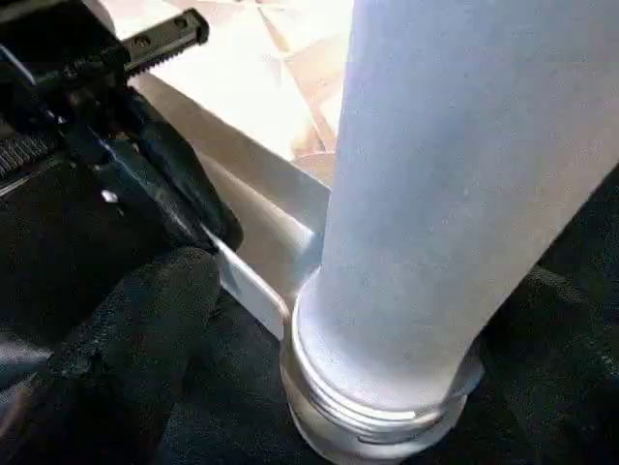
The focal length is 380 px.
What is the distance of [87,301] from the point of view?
17.7 cm

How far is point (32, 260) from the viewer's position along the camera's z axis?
0.191 meters

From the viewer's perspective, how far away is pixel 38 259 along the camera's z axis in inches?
7.54

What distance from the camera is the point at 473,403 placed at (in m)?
0.152

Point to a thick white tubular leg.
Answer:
[455,195]

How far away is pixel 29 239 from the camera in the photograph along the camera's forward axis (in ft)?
0.651

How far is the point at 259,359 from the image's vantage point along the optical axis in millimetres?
163

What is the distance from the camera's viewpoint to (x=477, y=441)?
0.470 ft

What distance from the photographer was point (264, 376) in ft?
0.520
